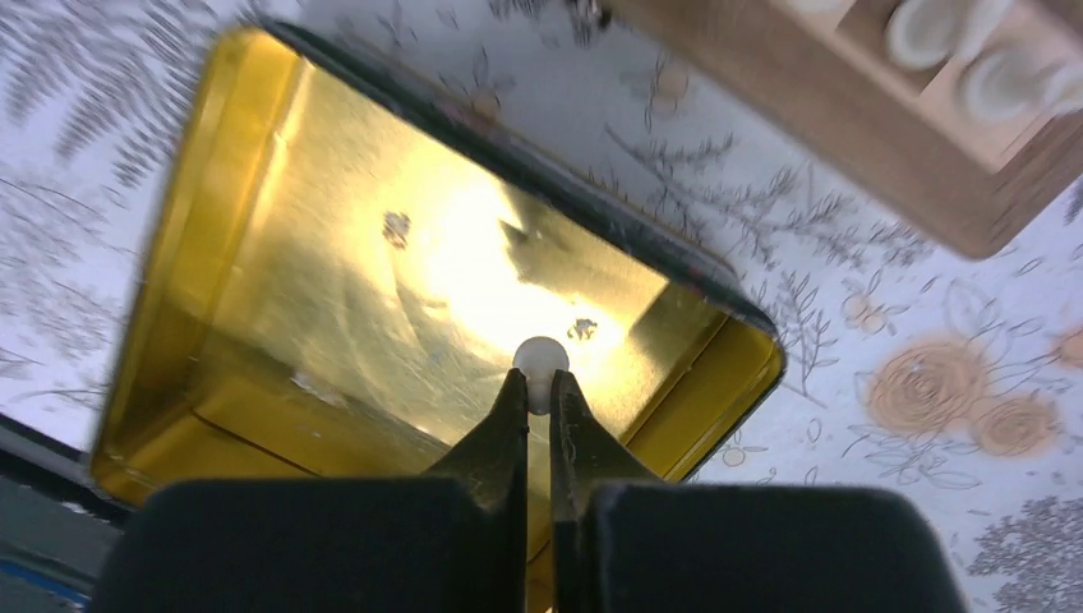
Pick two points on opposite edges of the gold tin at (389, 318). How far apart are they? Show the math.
Physical size: about 17.3 cm
Edge pixels: (152, 248), (739, 422)
Size in pixels = sqrt((739 - 152)^2 + (422 - 248)^2) = 612 px
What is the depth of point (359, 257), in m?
0.202
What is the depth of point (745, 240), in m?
0.195
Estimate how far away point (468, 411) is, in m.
0.226
